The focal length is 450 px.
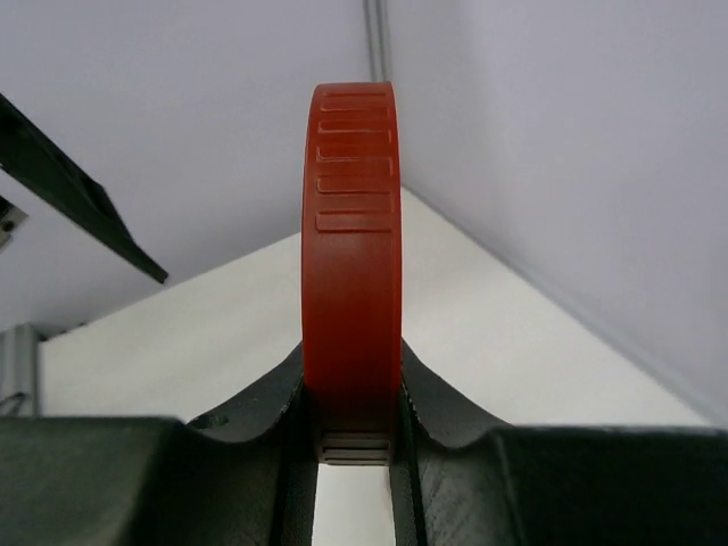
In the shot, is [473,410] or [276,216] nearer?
[473,410]

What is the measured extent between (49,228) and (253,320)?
1.142 ft

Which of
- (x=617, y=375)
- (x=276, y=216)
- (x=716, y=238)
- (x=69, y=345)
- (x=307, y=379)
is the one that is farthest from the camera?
(x=276, y=216)

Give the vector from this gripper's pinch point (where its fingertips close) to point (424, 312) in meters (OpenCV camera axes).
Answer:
(0.095, 0.033, 0.522)

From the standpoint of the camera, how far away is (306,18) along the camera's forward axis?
0.705m

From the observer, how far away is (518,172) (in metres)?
0.629

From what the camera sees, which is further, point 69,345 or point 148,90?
point 69,345

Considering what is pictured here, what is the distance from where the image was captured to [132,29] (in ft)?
1.970

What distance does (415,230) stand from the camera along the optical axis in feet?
2.684

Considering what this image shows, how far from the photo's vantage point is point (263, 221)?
87.5 centimetres

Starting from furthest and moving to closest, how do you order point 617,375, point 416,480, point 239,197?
1. point 239,197
2. point 617,375
3. point 416,480

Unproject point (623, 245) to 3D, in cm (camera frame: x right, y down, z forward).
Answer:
(30.8, -3.8, 52.5)

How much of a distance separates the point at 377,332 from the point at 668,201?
0.489 meters

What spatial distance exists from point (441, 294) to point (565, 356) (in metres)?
0.197

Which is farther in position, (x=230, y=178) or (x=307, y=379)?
(x=230, y=178)

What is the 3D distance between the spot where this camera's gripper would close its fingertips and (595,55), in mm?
464

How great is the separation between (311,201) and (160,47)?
2.240 ft

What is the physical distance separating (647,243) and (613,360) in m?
0.165

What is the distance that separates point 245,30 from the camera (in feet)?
2.197

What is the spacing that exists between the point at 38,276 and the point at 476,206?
0.731 meters

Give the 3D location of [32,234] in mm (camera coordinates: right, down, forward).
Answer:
(-512, -65, 680)

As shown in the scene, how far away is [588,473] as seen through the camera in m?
0.032

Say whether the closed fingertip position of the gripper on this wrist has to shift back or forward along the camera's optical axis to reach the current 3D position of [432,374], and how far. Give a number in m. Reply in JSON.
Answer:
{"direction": "back", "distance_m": 0.044}

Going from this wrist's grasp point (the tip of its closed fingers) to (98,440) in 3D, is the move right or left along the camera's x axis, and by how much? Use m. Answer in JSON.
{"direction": "left", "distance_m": 0.016}

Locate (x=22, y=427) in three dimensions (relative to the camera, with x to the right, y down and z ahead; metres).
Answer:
(-0.027, 0.012, 0.034)

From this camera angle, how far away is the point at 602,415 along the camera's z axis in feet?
1.712

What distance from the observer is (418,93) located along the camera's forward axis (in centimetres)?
75.6
